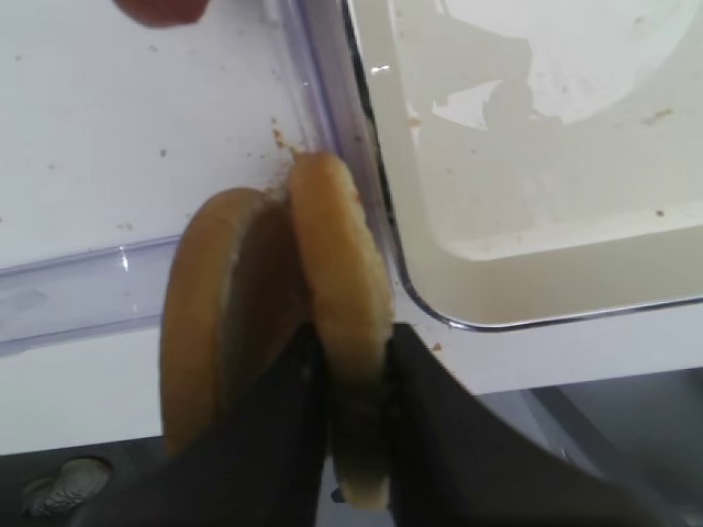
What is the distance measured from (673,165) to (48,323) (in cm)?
22.4

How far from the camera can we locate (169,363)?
102mm

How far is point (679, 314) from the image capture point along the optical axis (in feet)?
0.654

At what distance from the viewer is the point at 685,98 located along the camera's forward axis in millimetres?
153

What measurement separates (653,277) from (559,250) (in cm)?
2.8

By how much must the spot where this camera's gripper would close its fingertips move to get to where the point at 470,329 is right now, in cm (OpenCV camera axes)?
(3.6, 0.1, 4.8)

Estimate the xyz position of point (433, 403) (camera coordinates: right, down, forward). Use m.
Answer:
(0.012, 0.025, 0.082)

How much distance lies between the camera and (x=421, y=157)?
165 mm

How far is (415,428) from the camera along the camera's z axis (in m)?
0.077

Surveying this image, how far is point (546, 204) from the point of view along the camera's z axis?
0.173 meters

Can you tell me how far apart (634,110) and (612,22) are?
0.088ft

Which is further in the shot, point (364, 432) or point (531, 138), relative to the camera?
point (531, 138)

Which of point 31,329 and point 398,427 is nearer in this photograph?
point 398,427

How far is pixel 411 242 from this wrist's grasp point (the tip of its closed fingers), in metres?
0.060

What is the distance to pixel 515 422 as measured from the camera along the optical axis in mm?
442

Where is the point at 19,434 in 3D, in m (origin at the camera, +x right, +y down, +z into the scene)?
(-0.150, 0.088, 0.243)

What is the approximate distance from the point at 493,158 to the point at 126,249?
12.7cm

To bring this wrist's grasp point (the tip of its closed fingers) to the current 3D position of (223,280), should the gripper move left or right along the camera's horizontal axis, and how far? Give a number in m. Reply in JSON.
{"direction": "left", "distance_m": 0.027}

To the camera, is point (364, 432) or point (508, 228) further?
point (508, 228)

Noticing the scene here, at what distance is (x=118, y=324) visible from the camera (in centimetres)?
20.6

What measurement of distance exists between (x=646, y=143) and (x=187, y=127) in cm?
13.7

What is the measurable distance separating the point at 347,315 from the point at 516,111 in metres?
0.092

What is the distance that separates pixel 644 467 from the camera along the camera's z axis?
14.10 inches

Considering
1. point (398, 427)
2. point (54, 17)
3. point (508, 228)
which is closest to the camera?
point (398, 427)

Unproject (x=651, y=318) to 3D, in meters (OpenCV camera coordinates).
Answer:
(0.111, 0.030, 0.201)

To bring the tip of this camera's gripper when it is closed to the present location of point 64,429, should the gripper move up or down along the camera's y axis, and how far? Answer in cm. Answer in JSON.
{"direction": "down", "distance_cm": 5.7}

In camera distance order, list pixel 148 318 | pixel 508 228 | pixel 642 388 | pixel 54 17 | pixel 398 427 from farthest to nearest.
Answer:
pixel 642 388 > pixel 148 318 > pixel 508 228 > pixel 54 17 > pixel 398 427
